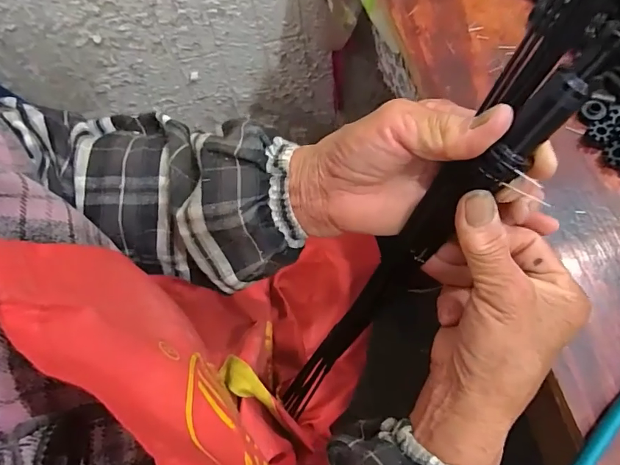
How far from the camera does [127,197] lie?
277 mm

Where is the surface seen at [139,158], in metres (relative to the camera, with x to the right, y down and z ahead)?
(-0.106, -0.045, 0.283)

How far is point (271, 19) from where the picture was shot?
2.553 ft

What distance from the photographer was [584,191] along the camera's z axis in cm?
32.8

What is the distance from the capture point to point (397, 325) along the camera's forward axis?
80.3 centimetres

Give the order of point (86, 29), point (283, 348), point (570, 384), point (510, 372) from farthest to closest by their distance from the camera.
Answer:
point (86, 29) > point (283, 348) > point (570, 384) > point (510, 372)

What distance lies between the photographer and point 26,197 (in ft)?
0.690

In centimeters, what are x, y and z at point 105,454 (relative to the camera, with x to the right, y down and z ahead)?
(-8.5, 9.3, 18.1)

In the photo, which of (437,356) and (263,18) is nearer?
(437,356)

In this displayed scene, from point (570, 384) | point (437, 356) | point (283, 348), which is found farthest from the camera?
point (283, 348)

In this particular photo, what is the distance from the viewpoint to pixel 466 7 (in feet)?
1.407

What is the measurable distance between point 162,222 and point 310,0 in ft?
2.017

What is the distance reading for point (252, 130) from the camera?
0.266 metres

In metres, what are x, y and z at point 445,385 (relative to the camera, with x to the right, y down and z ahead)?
(0.073, 0.083, 0.226)

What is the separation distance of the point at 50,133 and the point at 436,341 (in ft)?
0.866

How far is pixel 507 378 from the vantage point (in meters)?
0.203

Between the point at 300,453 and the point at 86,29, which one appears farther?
the point at 86,29

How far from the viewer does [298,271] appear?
20.39 inches

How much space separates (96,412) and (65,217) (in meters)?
0.096

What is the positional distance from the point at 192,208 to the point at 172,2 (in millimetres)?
585

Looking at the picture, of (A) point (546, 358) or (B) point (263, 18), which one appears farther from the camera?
(B) point (263, 18)

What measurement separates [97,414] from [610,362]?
300 mm
